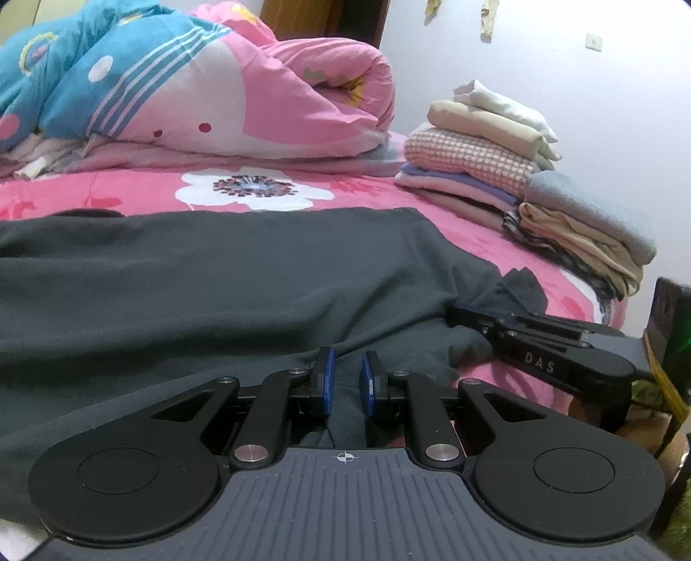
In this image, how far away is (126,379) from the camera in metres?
0.106

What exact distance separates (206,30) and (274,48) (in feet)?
0.567

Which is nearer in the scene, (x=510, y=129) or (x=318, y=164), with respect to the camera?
(x=510, y=129)

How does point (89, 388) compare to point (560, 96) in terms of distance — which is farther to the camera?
point (560, 96)

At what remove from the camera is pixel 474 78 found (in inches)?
54.05

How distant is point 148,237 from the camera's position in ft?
0.640

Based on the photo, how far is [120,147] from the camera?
17.49 inches

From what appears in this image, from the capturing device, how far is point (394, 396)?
0.097 m

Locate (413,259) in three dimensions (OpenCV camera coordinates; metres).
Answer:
(0.055, -0.020, 0.262)

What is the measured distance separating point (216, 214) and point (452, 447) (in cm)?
23.9

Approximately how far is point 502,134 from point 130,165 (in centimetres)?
65.0

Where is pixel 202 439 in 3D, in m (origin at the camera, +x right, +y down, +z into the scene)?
(-0.033, 0.036, 0.063)

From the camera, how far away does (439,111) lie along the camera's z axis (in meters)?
0.539

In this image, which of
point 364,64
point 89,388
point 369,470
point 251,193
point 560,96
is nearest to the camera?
point 369,470

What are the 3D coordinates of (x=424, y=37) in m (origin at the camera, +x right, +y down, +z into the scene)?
(0.486, -1.512, 1.524)

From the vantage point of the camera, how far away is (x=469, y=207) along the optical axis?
1.865 feet

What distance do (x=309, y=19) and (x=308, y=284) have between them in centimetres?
283.2

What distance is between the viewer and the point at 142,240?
0.190 m

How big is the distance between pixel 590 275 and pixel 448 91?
158.2cm

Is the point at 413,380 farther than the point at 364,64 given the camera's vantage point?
No

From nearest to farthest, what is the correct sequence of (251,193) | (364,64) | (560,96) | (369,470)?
(369,470) < (251,193) < (364,64) < (560,96)

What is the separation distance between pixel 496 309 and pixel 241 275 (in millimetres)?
180

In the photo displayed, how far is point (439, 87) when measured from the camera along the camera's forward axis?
1.558m
